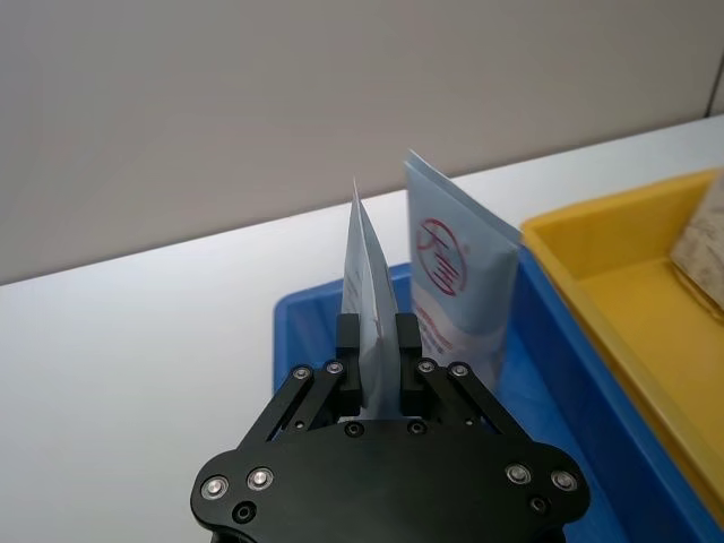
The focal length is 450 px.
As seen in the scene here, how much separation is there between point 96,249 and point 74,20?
235mm

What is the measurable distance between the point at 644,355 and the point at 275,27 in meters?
0.397

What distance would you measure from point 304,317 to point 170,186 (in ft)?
0.841

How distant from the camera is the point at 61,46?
37.0cm

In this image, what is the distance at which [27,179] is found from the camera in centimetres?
43.4

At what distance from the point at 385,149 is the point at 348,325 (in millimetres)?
356

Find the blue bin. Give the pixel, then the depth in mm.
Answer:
(302,334), 316 mm

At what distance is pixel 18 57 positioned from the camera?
0.369 m

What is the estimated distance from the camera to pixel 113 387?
36.3 cm

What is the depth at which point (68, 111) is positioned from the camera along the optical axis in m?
0.403

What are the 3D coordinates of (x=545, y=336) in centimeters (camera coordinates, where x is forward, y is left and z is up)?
(28.6, -11.9, -4.1)

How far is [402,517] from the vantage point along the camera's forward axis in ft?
0.307

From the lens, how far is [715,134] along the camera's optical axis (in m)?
0.506

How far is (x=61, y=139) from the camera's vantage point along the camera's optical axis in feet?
1.368

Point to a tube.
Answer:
[364,267]

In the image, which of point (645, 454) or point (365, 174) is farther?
point (365, 174)

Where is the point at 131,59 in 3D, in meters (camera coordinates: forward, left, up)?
(0.386, 0.201, 0.187)

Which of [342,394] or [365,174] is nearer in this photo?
[342,394]

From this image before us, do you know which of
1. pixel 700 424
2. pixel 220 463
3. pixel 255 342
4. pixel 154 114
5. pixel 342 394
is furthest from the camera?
pixel 154 114
